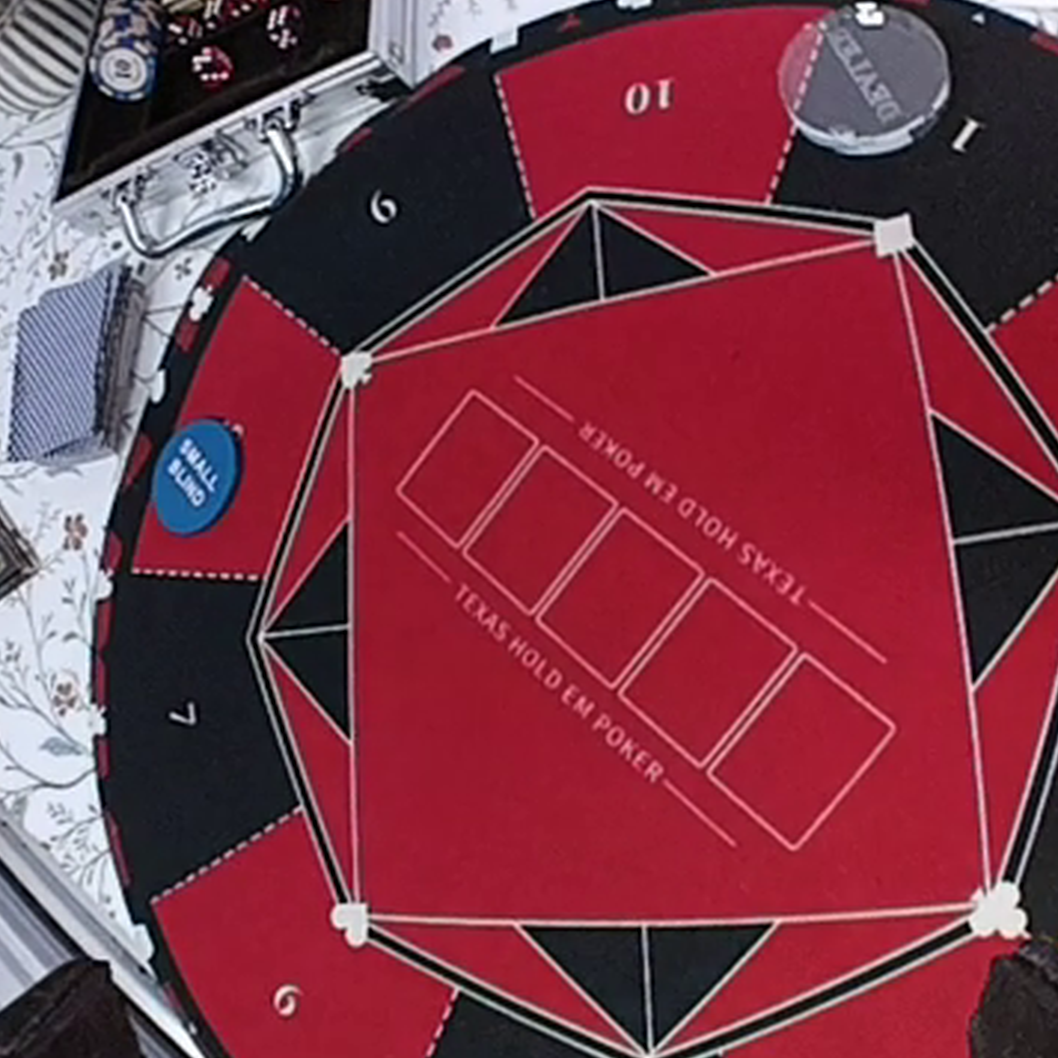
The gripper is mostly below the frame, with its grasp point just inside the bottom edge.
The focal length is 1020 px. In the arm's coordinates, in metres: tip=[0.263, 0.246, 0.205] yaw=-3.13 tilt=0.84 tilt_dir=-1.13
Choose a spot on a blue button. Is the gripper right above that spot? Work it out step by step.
Blue button: at (197, 471)
Going straight down, the gripper lands at: (849, 875)
Gap right in the picture ≈ -0.244 m
Gap up in the picture ≈ 0.158 m
Picture right, in the arm's axes = (cos(yaw), sin(yaw)) = (cos(-3.13), sin(-3.13)) = (-1.000, -0.012)
Picture up, in the arm's axes = (-sin(yaw), cos(yaw)) = (0.012, -1.000)
Move = gap right · picture right + gap up · picture up = -0.244 · (-1.000, -0.012) + 0.158 · (0.012, -1.000) = (0.246, -0.155) m
New position = tip + move = (0.263, 0.246) + (0.246, -0.155) = (0.509, 0.091) m
Distance to move = √(0.246² + (-0.155)²) = 0.291 m
Lined up (within 0.02 m)? 0.291 ≥ 0.02, so no
